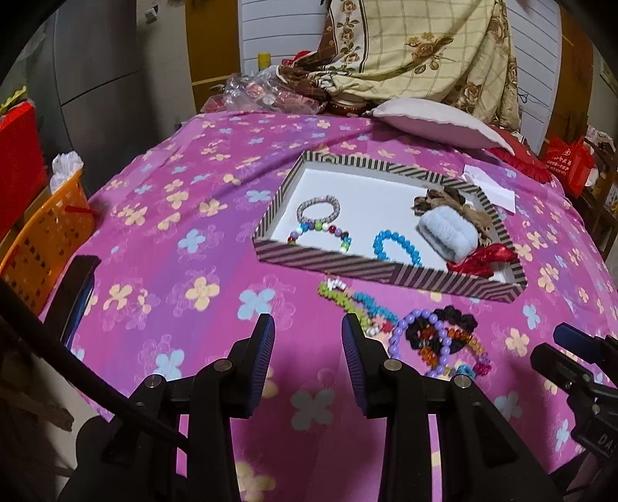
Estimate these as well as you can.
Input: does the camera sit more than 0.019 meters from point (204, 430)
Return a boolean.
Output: True
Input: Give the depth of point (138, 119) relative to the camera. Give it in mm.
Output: Approx. 885 millimeters.
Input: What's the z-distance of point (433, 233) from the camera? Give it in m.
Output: Approx. 0.268 meters.
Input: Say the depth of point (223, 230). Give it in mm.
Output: Approx. 302 millimeters.
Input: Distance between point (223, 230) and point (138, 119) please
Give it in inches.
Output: Approx. 49.6 inches.
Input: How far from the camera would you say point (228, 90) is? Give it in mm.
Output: Approx. 672 millimeters.
